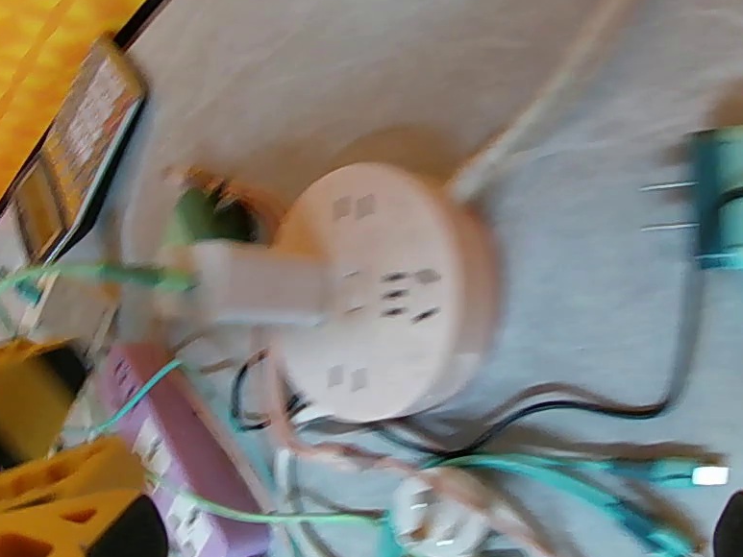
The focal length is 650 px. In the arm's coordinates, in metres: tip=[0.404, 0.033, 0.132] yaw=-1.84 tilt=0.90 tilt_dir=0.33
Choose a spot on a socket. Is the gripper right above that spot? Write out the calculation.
Socket: pixel (389, 297)
Spot straight below the gripper: (658, 418)
Gap right in the image ≈ -0.090 m
Gap up in the image ≈ 0.045 m
Image right, in the arm's axes = (cos(yaw), sin(yaw)) = (cos(-1.84), sin(-1.84)) = (-0.266, -0.964)
Image up, in the arm's axes = (-sin(yaw), cos(yaw)) = (0.964, -0.266)
Move = gap right × image right + gap up × image up = -0.090 × (-0.266, -0.964) + 0.045 × (0.964, -0.266) = (0.067, 0.075) m
Target = tip + move = (0.404, 0.033) + (0.067, 0.075) = (0.471, 0.108) m
Distance to move = √(0.067² + 0.075²) = 0.101 m
Lined up (within 0.02 m)? 0.101 ≥ 0.02, so no
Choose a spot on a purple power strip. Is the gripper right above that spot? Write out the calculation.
Purple power strip: pixel (179, 470)
Spot straight below the gripper: (658, 418)
Gap right in the image ≈ -0.241 m
Gap up in the image ≈ -0.045 m
Image right, in the arm's axes = (cos(yaw), sin(yaw)) = (cos(-1.84), sin(-1.84)) = (-0.266, -0.964)
Image up, in the arm's axes = (-sin(yaw), cos(yaw)) = (0.964, -0.266)
Move = gap right × image right + gap up × image up = -0.241 × (-0.266, -0.964) + (-0.045) × (0.964, -0.266) = (0.021, 0.244) m
Target = tip + move = (0.404, 0.033) + (0.021, 0.244) = (0.425, 0.277) m
Distance to move = √(0.021² + 0.244²) = 0.245 m
Lined up (within 0.02 m)? 0.245 ≥ 0.02, so no
